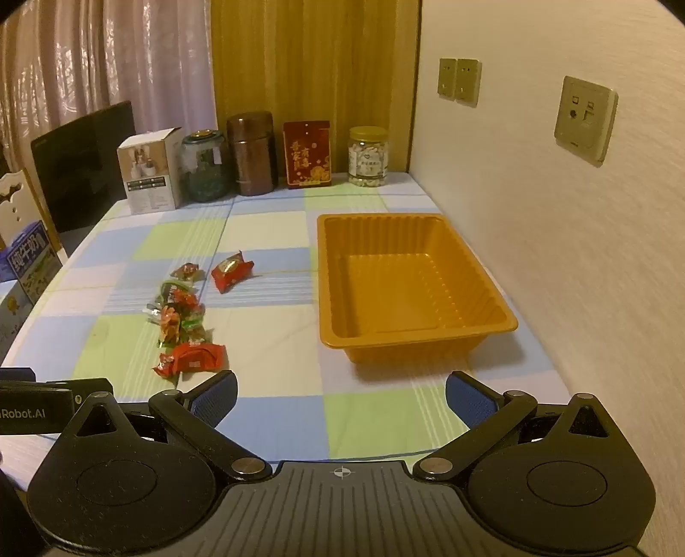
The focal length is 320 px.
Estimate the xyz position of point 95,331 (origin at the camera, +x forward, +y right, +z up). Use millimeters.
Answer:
(386, -376, -52)

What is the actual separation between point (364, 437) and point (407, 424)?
46 mm

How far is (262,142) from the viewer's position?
0.658 metres

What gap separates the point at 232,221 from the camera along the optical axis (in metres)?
0.630

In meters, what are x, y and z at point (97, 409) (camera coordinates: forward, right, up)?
(0.067, -0.069, -0.031)

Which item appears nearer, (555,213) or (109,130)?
(555,213)

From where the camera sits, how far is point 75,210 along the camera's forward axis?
789 mm

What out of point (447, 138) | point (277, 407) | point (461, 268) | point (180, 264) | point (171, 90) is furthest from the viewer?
point (171, 90)

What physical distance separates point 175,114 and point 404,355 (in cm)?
166.3

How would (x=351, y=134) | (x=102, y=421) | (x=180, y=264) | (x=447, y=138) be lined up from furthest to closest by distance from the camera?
(x=351, y=134)
(x=447, y=138)
(x=180, y=264)
(x=102, y=421)

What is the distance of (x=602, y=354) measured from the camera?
0.870 ft

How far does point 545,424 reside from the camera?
0.070 m

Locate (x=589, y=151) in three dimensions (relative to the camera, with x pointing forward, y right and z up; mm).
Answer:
(244, 272, 160)

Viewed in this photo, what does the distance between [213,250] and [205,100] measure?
1.218 m

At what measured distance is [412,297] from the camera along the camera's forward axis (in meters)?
0.449

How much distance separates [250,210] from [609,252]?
25.81 inches

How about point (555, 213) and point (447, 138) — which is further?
point (447, 138)

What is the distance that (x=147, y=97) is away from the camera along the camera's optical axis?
3.889 feet

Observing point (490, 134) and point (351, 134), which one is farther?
point (351, 134)

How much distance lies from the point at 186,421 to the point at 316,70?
0.809 meters

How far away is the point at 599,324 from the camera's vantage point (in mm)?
270

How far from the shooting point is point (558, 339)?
343 millimetres

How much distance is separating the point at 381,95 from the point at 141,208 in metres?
0.665
